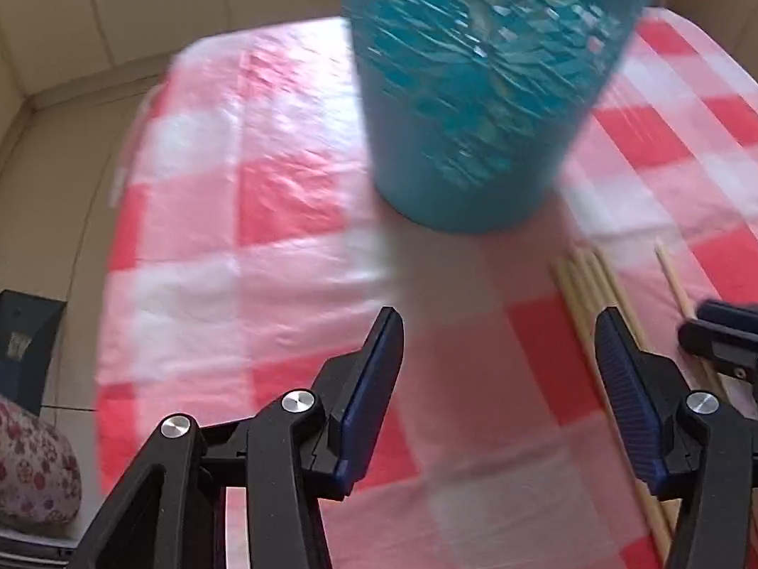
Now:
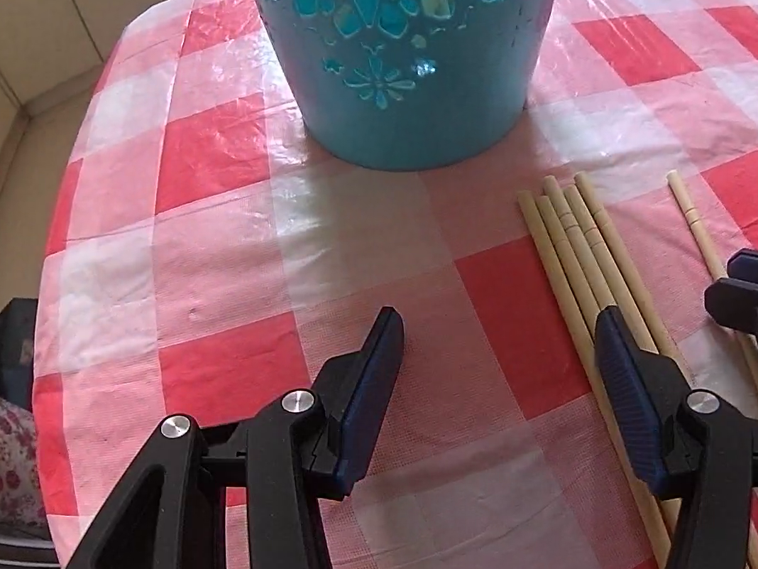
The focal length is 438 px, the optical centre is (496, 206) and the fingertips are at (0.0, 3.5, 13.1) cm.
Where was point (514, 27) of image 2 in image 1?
[565, 135]
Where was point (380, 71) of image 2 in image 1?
[466, 161]
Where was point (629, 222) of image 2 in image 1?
[635, 284]
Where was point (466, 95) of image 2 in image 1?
[519, 181]
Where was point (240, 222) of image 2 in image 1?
[322, 264]
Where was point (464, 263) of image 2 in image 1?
[511, 312]
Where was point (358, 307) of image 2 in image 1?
[423, 341]
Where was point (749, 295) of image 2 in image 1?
[708, 332]
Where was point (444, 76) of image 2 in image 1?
[511, 170]
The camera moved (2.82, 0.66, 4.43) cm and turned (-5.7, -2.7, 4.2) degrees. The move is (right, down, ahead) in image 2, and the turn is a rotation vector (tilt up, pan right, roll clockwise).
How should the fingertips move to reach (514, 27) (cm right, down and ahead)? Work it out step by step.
Same point in image 1: (565, 135)
Lens distortion: small
Without the rotation = (565, 135) rotated by (5.7, 2.7, -4.2) degrees = (581, 83)
Parallax in x = 581 - 514 = 67 px
Pixels from centre = 581 - 496 = 85 px
Depth = (focal length * move right - pixels from centre * move ahead) / parallax = (438 * 2.82 - 85 * 4.43) / 67 = (1235.16 - 376.55) / 67 = 858.61 / 67 = 12.8 cm
Right of the camera ~ 0.6 cm
Down from the camera ~ -5.6 cm
Offset = (right, down, depth) - fingertips = (0.6, -5.6, 12.8) - (0.0, 3.5, 13.1) = (0.6, -9.1, -0.3) cm
Between the fingers? no
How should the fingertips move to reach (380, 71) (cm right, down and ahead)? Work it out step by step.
Same point in image 1: (466, 161)
Lens distortion: small
Without the rotation = (466, 161) rotated by (5.7, 2.7, -4.2) degrees = (482, 118)
Parallax in x = 482 - 380 = 102 px
Pixels from centre = 482 - 496 = -14 px
Depth = (focal length * move right - pixels from centre * move ahead) / parallax = (438 * 2.82 - (-14) * 4.43) / 102 = (1235.16 - (-62.02)) / 102 = 1297.18 / 102 = 12.7 cm
Right of the camera ~ -3.5 cm
Down from the camera ~ -4.1 cm
Offset = (right, down, depth) - fingertips = (-3.5, -4.1, 12.7) - (0.0, 3.5, 13.1) = (-3.5, -7.6, -0.4) cm
Between the fingers? no
